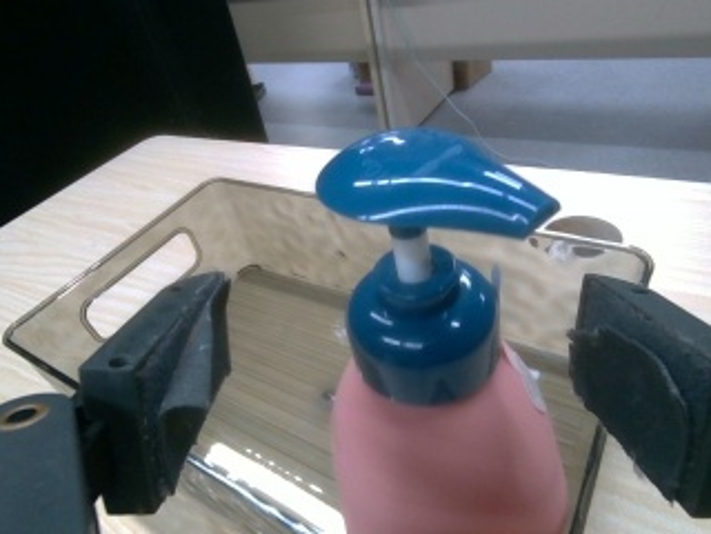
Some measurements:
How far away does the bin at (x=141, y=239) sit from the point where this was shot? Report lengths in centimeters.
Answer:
28.5 centimeters.
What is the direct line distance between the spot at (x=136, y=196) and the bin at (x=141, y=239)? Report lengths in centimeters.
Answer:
24.9 centimeters.
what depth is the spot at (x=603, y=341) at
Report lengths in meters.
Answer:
0.089 meters.
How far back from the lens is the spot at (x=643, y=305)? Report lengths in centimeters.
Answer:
8.1 centimeters.
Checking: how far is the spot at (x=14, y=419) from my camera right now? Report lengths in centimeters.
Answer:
6.1 centimeters.
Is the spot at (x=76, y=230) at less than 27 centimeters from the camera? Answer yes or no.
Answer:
No.
